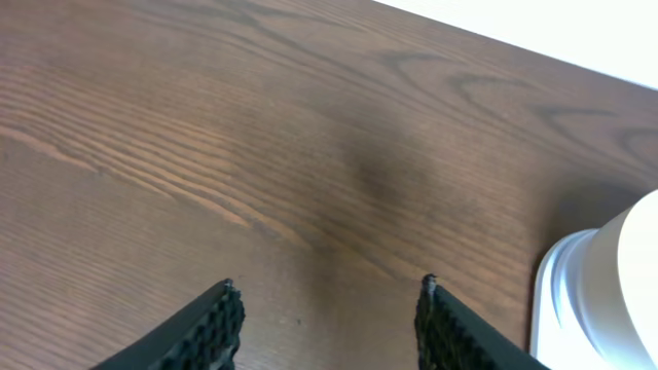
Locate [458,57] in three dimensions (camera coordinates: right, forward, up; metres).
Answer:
(0.157, 0.416, 0.161)

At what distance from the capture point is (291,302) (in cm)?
27.6

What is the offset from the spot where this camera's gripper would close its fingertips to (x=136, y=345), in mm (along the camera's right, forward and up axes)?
(-35, -34, 4)

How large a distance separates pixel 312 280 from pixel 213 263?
8.5 cm

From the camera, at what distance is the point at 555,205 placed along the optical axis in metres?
0.339

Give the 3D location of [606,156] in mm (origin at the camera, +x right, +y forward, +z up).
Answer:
(308, 372, 32)

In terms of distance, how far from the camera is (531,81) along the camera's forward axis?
409mm

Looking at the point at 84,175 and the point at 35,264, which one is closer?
the point at 35,264

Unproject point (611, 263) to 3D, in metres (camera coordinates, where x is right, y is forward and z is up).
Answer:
(0.181, 0.215, -0.051)

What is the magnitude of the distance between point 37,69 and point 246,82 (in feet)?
0.719

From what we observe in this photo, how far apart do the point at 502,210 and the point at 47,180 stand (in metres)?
0.430

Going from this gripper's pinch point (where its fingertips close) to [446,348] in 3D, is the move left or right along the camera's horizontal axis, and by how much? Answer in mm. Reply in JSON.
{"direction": "right", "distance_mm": 29}

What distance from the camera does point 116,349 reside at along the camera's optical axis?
0.250 m

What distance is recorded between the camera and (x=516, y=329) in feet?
0.929

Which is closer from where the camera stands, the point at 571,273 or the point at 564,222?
the point at 571,273

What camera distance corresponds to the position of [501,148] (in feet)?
1.192

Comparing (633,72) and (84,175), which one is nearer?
(84,175)

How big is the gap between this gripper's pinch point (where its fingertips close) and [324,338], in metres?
0.193

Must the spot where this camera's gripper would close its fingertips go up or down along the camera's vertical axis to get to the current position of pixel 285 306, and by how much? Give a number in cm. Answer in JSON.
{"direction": "down", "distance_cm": 6.6}

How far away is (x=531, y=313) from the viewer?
0.951 feet

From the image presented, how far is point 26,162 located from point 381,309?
349 millimetres

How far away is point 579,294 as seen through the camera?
247 millimetres

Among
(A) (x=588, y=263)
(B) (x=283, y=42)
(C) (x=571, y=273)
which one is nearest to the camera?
(A) (x=588, y=263)

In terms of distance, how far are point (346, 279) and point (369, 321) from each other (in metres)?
0.039

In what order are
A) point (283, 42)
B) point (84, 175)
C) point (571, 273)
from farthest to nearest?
point (283, 42), point (84, 175), point (571, 273)

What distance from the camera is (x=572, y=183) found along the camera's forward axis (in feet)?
1.156

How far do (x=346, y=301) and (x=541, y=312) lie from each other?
0.160 m
